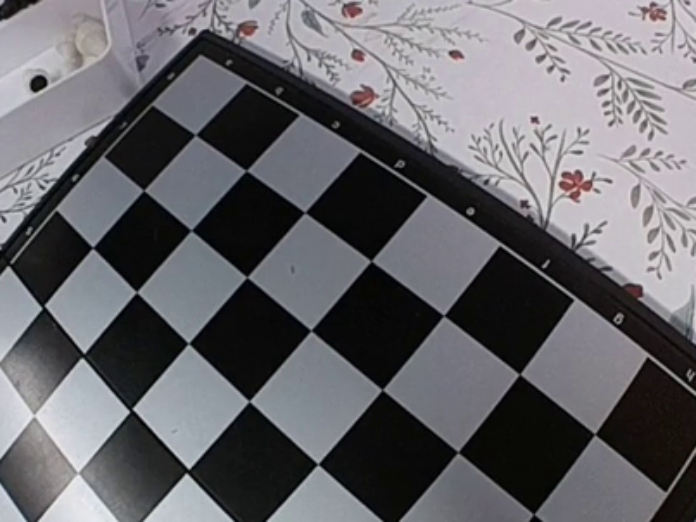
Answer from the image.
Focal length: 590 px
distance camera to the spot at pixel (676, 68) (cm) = 23.4
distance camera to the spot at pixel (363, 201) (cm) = 21.2
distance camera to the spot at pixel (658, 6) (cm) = 24.8
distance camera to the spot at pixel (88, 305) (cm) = 21.5
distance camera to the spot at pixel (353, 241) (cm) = 20.7
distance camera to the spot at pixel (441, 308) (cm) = 19.3
